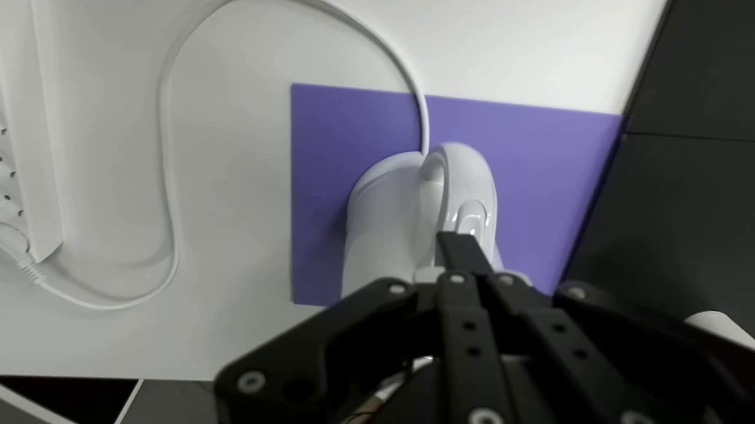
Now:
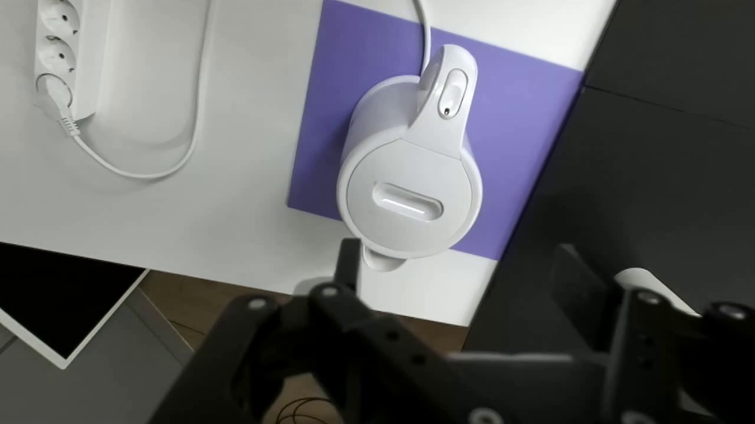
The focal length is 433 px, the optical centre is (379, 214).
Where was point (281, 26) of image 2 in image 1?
[246, 122]
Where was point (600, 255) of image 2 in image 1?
[663, 304]
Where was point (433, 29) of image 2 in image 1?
[428, 97]
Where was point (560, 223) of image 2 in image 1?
[611, 279]
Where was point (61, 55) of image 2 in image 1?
[7, 197]
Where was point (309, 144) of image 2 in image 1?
[305, 239]
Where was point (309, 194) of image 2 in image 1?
[314, 286]
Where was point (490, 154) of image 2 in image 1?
[518, 219]
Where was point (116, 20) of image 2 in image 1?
[58, 146]
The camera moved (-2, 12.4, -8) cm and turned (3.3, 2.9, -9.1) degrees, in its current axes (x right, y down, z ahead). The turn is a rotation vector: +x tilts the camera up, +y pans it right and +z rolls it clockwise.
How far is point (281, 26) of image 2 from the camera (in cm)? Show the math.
Match in image 1: (246, 122)
Lens distortion: small
Without the rotation = (246, 122) rotated by (-3.3, -2.9, 9.1) degrees = (238, 125)
Disparity in y = 125 - 26 = 99 px
Pixels from centre = 125 - 214 = -89 px
Depth = (focal length * move down - pixels from centre * move ahead) / disparity = (433 * 12.4 - (-89) * (-8)) / 99 = (5369.2 - 712) / 99 = 4657.2 / 99 = 47.0 cm
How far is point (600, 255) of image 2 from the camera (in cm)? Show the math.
Match in image 1: (663, 304)
Lens distortion: small
Without the rotation = (663, 304) rotated by (-3.3, -2.9, 9.1) degrees = (618, 369)
Disparity in y = 369 - 255 = 114 px
Pixels from centre = 369 - 214 = 155 px
Depth = (focal length * move down - pixels from centre * move ahead) / disparity = (433 * 12.4 - 155 * (-8)) / 114 = (5369.2 - (-1240)) / 114 = 6609.2 / 114 = 58.0 cm
